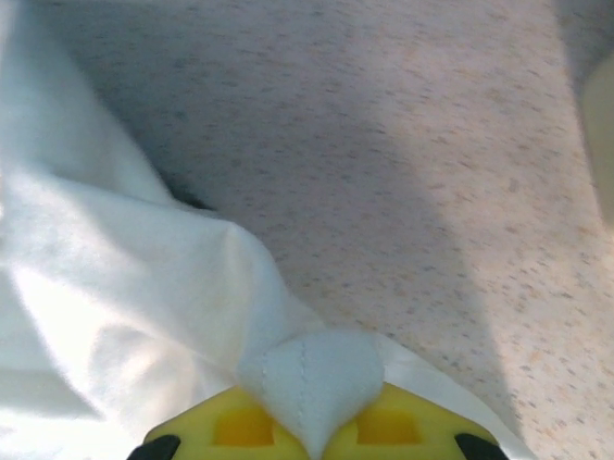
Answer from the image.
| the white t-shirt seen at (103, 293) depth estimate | 17.0 centimeters |
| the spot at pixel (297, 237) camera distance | 22.7 centimeters |
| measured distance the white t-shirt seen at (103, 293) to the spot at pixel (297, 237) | 9.8 centimeters |
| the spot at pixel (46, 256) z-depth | 16.8 centimeters |
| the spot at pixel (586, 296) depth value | 22.7 centimeters |
